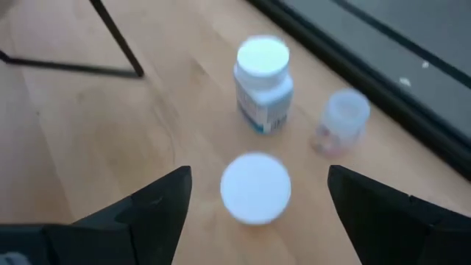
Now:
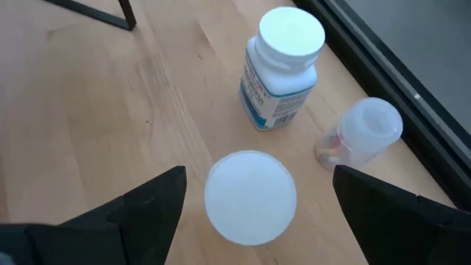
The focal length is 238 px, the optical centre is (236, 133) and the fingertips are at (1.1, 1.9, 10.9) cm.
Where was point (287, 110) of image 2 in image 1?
[276, 115]
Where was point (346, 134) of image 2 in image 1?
[328, 124]
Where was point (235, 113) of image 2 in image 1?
[238, 126]
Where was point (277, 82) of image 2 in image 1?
[261, 96]
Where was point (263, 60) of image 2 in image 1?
[245, 82]
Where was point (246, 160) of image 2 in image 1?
[248, 161]
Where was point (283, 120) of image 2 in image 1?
[278, 122]
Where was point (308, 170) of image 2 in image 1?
[308, 159]
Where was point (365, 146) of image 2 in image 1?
[346, 131]
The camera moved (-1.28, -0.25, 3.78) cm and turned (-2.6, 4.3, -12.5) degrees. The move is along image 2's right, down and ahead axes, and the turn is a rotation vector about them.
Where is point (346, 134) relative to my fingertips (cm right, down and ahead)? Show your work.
Same point in image 1: (328, 124)
Lens distortion: small
With the camera's turn undone = (328, 124) rotated by (2.6, -4.3, 12.5) degrees = (309, 131)
Shift in x = 309 - 346 = -37 px
Pixels from centre = 309 - 236 = 73 px
Depth = (focal length × move right - pixels from centre × move ahead) / shift = (238 × (-1.28) - 73 × 3.78) / (-37) = (-304.64 - 275.94) / (-37) = -580.58 / (-37) = 15.7 cm
Right of the camera = (x - centre x) × depth / focal length = (346 - 236) × 15.7 / 238 = 7.3 cm
Down from the camera = (y - centre y) × depth / focal length = (134 - 133) × 15.7 / 238 = 0.1 cm
Offset = (right, down, depth) - fingertips = (7.3, 0.1, 15.7) - (1.1, 1.9, 10.9) = (6.2, -1.8, 4.8) cm
Between the fingers? no
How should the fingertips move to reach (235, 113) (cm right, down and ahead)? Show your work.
Same point in image 1: (238, 126)
Lens distortion: small
With the camera's turn undone = (238, 126) rotated by (2.6, -4.3, 12.5) degrees = (223, 114)
Shift in x = 223 - 235 = -12 px
Pixels from centre = 223 - 236 = -13 px
Depth = (focal length × move right - pixels from centre × move ahead) / shift = (238 × (-1.28) - (-13) × 3.78) / (-12) = (-304.64 - (-49.14)) / (-12) = -255.5 / (-12) = 21.3 cm
Right of the camera = (x - centre x) × depth / focal length = (235 - 236) × 21.3 / 238 = -0.1 cm
Down from the camera = (y - centre y) × depth / focal length = (113 - 133) × 21.3 / 238 = -1.8 cm
Offset = (right, down, depth) - fingertips = (-0.1, -1.8, 21.3) - (1.1, 1.9, 10.9) = (-1.2, -3.7, 10.4) cm
Between the fingers? no
